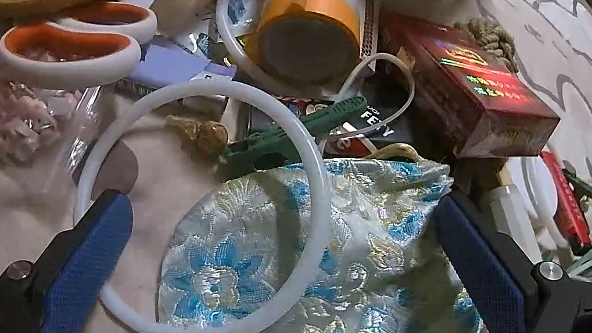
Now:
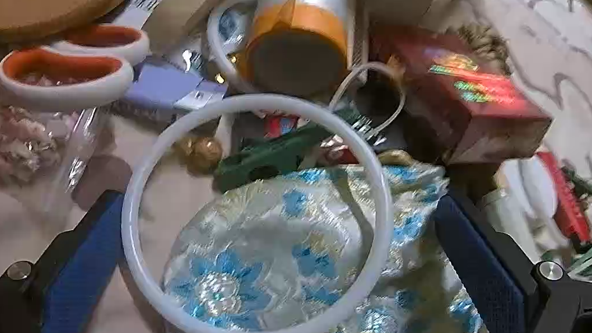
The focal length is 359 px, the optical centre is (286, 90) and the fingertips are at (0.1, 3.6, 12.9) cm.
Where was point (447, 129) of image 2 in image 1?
[456, 122]
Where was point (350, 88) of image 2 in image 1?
[360, 77]
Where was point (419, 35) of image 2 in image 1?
[428, 27]
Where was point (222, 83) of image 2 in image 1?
[230, 66]
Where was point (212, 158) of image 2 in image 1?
[217, 143]
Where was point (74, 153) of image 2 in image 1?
[76, 132]
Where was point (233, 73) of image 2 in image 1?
[241, 56]
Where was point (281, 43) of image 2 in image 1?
[292, 27]
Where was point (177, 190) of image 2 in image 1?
[179, 176]
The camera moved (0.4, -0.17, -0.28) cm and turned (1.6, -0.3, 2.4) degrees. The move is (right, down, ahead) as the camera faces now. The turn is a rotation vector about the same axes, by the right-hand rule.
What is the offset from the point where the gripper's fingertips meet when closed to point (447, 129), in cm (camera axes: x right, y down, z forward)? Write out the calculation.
Same point in image 1: (456, 122)
Lens distortion: too large to triangulate
Estimated depth ≈ 12.1 cm
Right of the camera ≈ 5.9 cm
Down from the camera ≈ 1.4 cm
From the fingertips = (right, down, depth) − fingertips = (5.9, 1.4, 12.1) − (0.1, 3.6, 12.9) = (5.8, -2.2, -0.8) cm
Between the fingers? no
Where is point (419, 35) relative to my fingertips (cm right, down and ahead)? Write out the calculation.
Same point in image 1: (428, 27)
Lens distortion: small
Corrected for the turn = (428, 27) rotated by (-1.6, 0.3, -2.4) degrees = (427, 31)
Shift in x = 427 − 419 = 8 px, too small to triangulate
Estimated depth ≈ 17.8 cm
Right of the camera ≈ 7.0 cm
Down from the camera ≈ -2.9 cm
From the fingertips = (right, down, depth) − fingertips = (7.0, -2.9, 17.8) − (0.1, 3.6, 12.9) = (6.9, -6.5, 4.9) cm
Between the fingers? no
